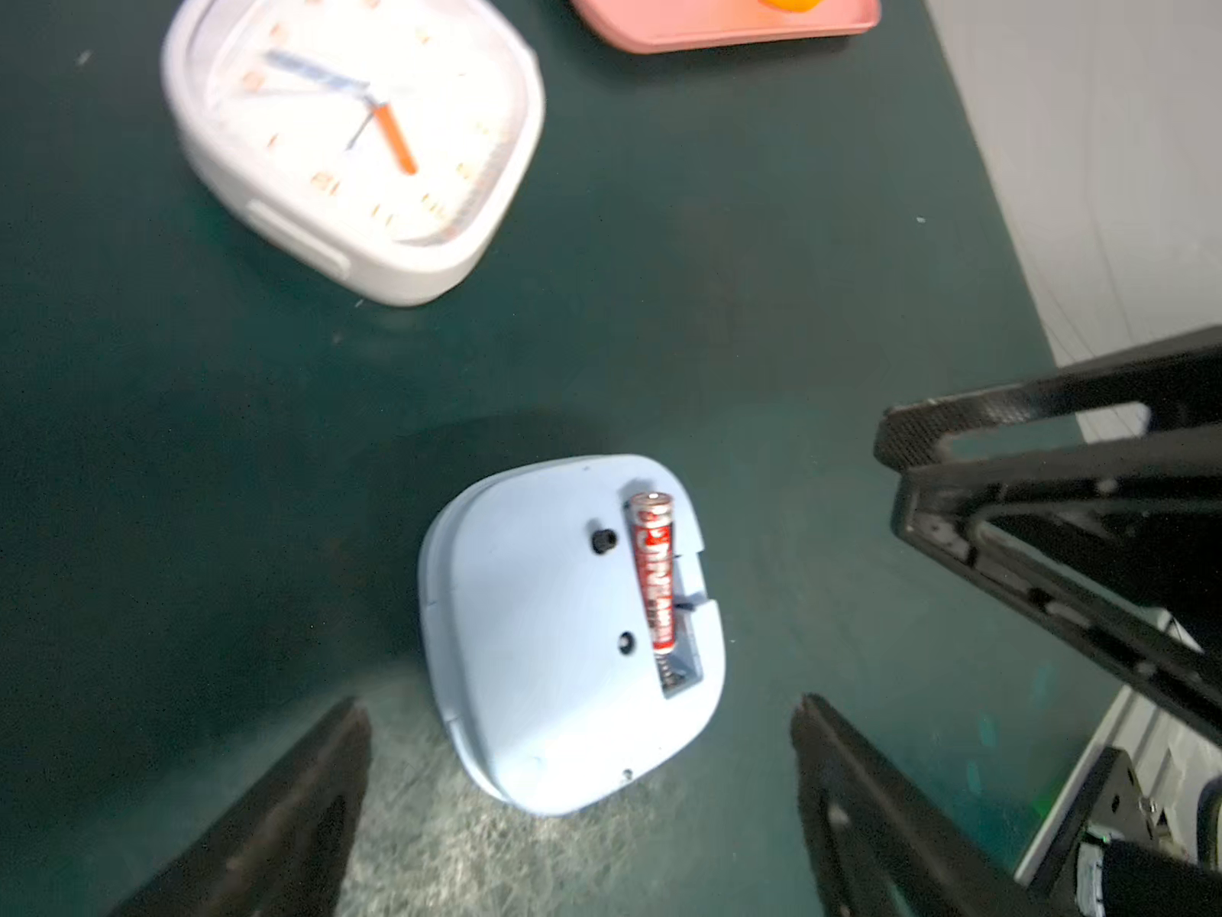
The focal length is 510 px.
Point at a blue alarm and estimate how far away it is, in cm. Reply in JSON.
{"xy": [544, 634], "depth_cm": 13.7}
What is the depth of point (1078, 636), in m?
0.120
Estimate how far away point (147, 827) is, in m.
0.121
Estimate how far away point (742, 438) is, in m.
0.242
